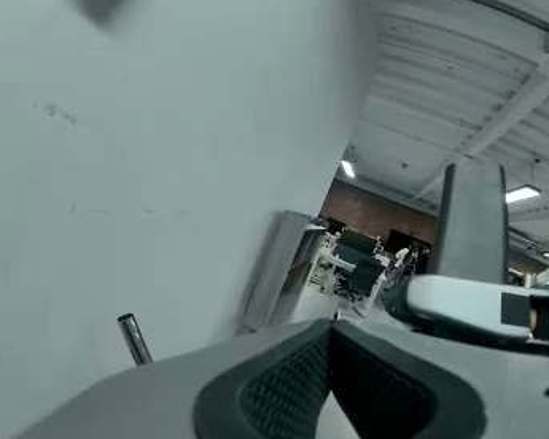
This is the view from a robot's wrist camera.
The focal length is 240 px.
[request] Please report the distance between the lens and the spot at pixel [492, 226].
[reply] 0.5 feet
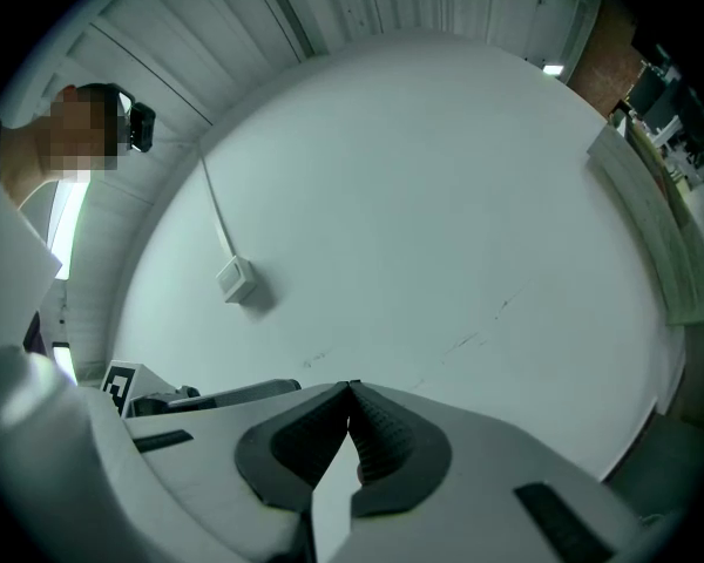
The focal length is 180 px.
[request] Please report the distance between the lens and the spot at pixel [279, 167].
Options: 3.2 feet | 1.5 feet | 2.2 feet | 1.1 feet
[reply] 1.5 feet
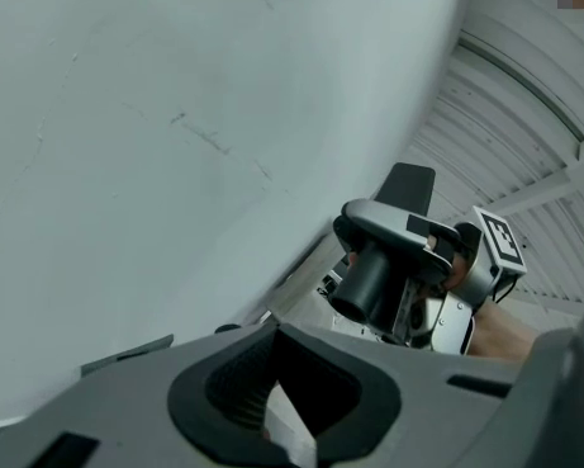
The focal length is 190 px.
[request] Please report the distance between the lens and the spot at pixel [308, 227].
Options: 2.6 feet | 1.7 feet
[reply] 2.6 feet
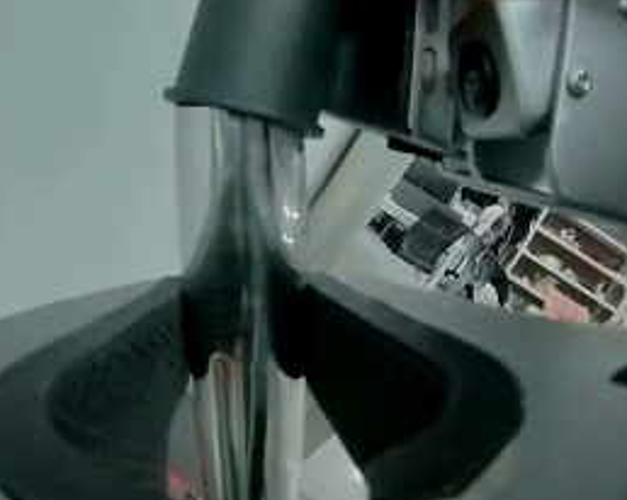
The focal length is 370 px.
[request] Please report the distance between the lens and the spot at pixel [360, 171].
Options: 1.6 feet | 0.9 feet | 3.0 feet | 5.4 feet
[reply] 3.0 feet
